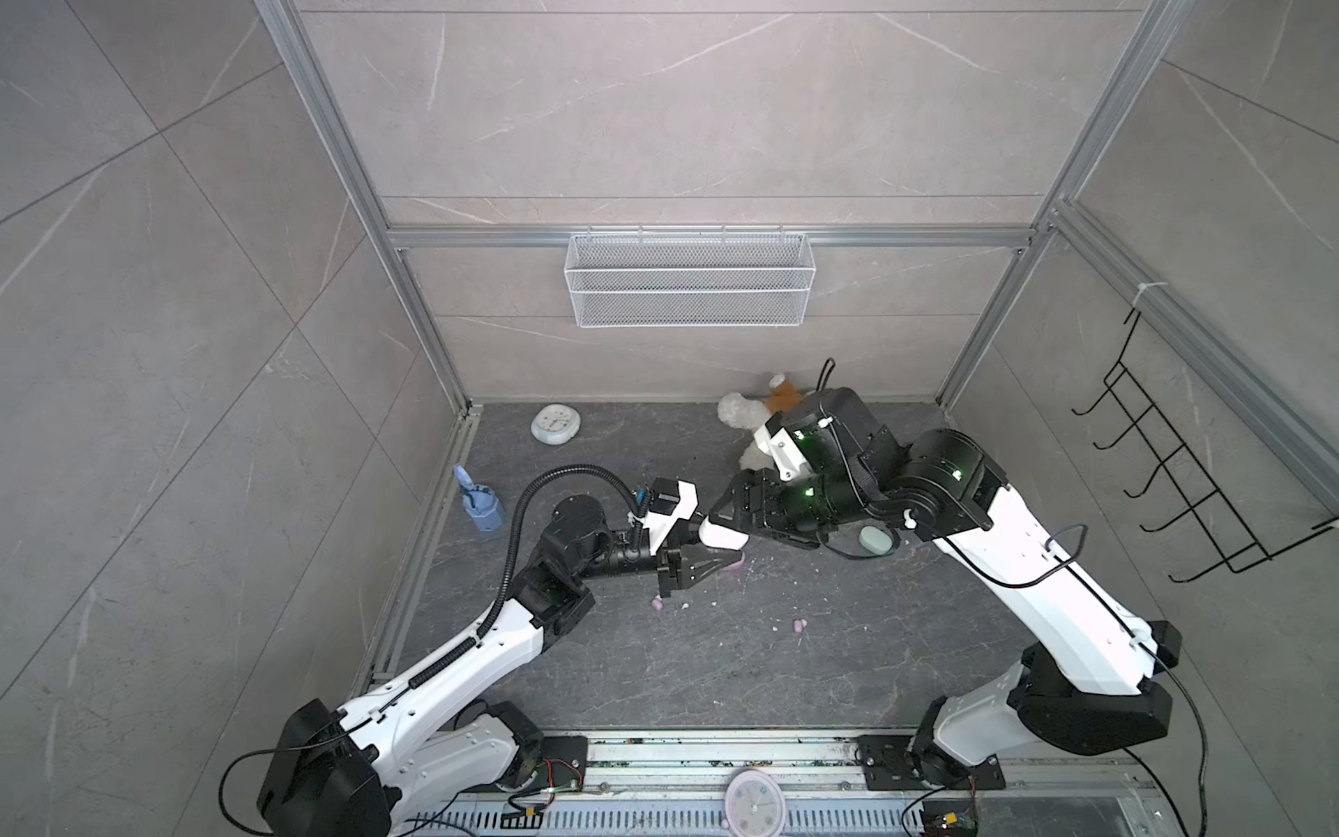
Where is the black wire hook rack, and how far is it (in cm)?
(1241, 552), 59.0 cm
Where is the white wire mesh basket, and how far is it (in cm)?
(609, 289), 95.6 cm
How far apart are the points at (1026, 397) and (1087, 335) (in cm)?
16.8
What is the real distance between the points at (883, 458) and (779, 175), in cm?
63.6
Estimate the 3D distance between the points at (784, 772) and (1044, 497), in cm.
69.7
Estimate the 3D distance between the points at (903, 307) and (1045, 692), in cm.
81.9
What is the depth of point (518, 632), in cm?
51.9
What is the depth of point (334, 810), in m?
0.384
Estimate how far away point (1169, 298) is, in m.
0.690
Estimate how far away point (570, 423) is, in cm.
115.8
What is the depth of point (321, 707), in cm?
42.2
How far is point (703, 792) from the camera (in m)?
0.739
